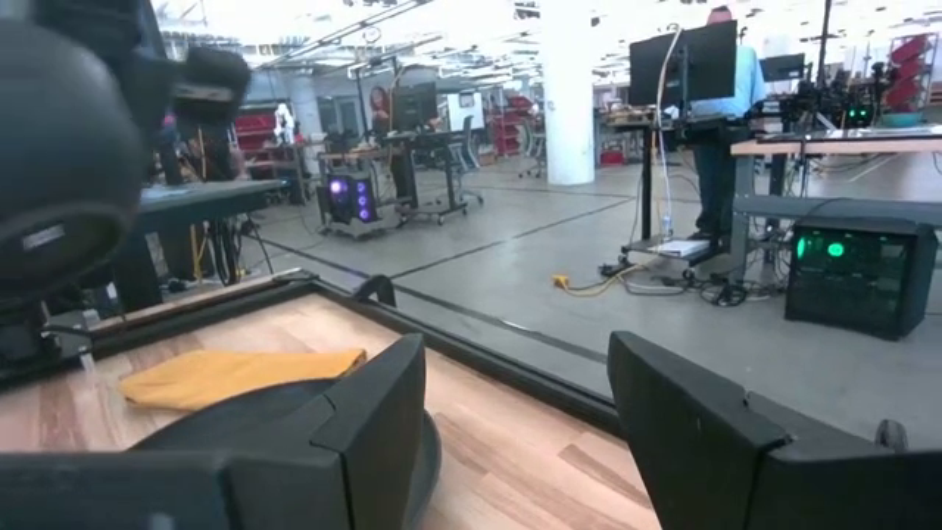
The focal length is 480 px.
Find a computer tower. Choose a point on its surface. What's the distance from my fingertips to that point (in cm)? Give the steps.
Where the fingertips would meet: at (518, 348), depth ≈ 10.9 cm
Computer tower: at (861, 258), depth ≈ 201.0 cm
Forward = object depth - fingertip depth = 201.0 - 10.9 = 190.1 cm
Right of the fingertips ≈ 164.7 cm
Down from the fingertips ≈ -5.7 cm
Distance = √(forward² + right² + down²) = √(190.1² + 164.7² + (-5.7)²) = 251.6 cm
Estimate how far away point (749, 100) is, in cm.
267.2
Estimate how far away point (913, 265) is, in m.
1.904
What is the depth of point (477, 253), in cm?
362.8
